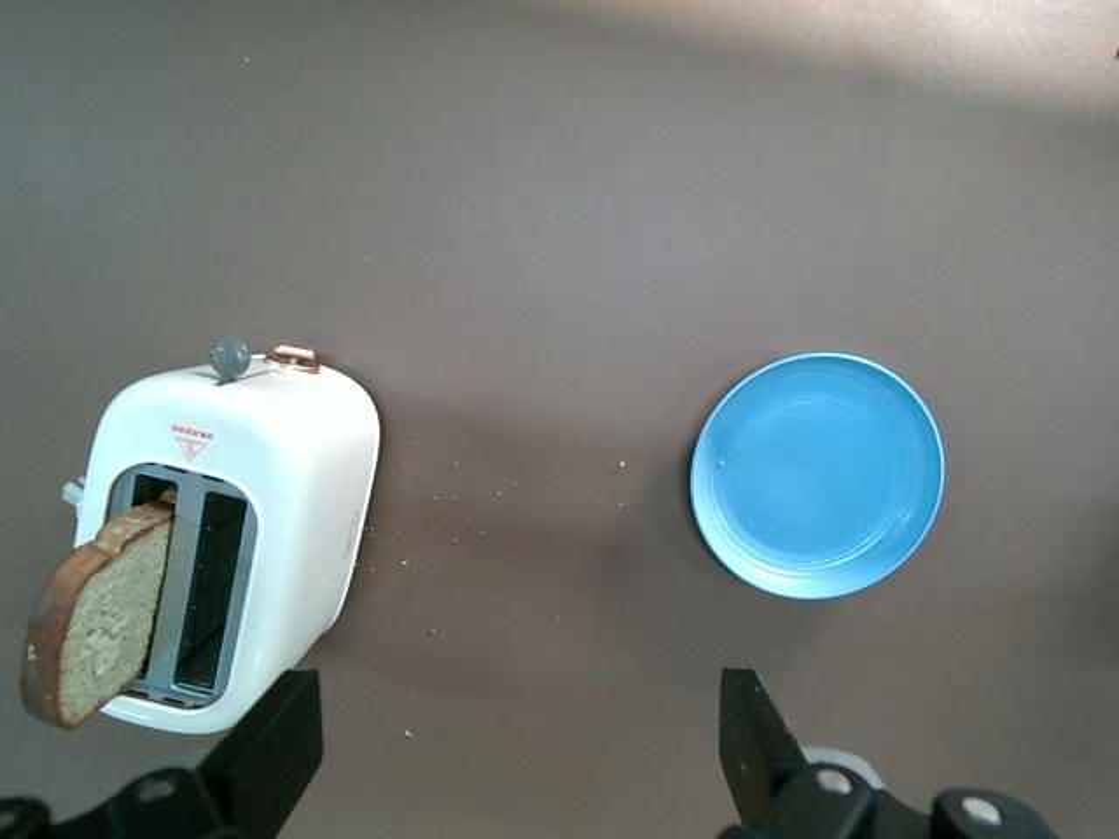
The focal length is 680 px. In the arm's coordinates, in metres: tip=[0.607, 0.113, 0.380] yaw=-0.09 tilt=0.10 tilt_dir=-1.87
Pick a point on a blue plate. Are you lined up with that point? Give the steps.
Blue plate: pixel (820, 478)
Going straight down, the gripper lands at: (562, 413)
Error right in the picture ≈ 0.209 m
Error up in the picture ≈ -0.056 m
Picture right, in the arm's axes = (cos(yaw), sin(yaw)) = (cos(-0.09), sin(-0.09)) = (0.996, -0.090)
Picture up, in the arm's axes = (-sin(yaw), cos(yaw)) = (0.090, 0.996)
Move = error right × picture right + error up × picture up = 0.209 × (0.996, -0.090) + (-0.056) × (0.090, 0.996) = (0.203, -0.075) m
Target = tip + move = (0.607, 0.113) + (0.203, -0.075) = (0.810, 0.038) m
Length of the move = √(0.203² + (-0.075)²) = 0.216 m
Lined up (within 0.02 m)? 0.216 ≥ 0.02, so no
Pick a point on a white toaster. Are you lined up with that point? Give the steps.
White toaster: pixel (264, 507)
Going straight down, the gripper lands at: (562, 413)
Error right in the picture ≈ -0.168 m
Error up in the picture ≈ -0.022 m
Picture right, in the arm's axes = (cos(yaw), sin(yaw)) = (cos(-0.09), sin(-0.09)) = (0.996, -0.090)
Picture up, in the arm's axes = (-sin(yaw), cos(yaw)) = (0.090, 0.996)
Move = error right × picture right + error up × picture up = -0.168 × (0.996, -0.090) + (-0.022) × (0.090, 0.996) = (-0.169, -0.007) m
Target = tip + move = (0.607, 0.113) + (-0.169, -0.007) = (0.438, 0.106) m
Length of the move = √((-0.169)² + (-0.007)²) = 0.169 m
Lined up (within 0.02 m)? 0.169 ≥ 0.02, so no
